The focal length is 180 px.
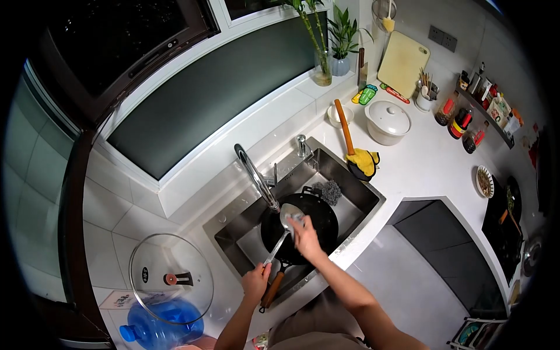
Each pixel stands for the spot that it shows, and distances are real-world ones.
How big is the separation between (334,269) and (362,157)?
462 millimetres

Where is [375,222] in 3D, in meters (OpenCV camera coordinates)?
(0.372, 0.189, 0.584)

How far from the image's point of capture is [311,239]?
0.478m

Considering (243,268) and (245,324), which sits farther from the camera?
(243,268)

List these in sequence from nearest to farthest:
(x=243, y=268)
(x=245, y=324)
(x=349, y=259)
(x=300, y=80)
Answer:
1. (x=245, y=324)
2. (x=349, y=259)
3. (x=243, y=268)
4. (x=300, y=80)

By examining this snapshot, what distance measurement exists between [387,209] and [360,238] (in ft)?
0.525

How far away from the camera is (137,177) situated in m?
0.531

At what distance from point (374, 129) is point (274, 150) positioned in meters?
0.463

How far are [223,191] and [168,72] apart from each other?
478 mm

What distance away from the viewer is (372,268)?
1159 mm

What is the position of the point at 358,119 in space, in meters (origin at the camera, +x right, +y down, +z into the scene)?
(0.392, -0.250, 0.767)

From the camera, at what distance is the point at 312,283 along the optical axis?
532mm

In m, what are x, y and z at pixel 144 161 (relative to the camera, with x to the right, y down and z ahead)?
(-0.484, -0.040, 0.530)

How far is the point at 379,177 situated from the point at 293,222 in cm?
41.3

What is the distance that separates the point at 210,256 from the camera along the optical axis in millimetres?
641

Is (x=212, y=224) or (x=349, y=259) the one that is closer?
(x=349, y=259)

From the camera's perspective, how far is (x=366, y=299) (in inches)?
12.27

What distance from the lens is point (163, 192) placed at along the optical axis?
65.0 centimetres

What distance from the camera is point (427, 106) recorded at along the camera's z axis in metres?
0.736

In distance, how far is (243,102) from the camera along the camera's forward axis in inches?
27.30

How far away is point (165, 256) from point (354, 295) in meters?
0.734

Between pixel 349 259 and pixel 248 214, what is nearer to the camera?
pixel 349 259

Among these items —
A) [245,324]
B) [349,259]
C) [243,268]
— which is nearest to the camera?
[245,324]
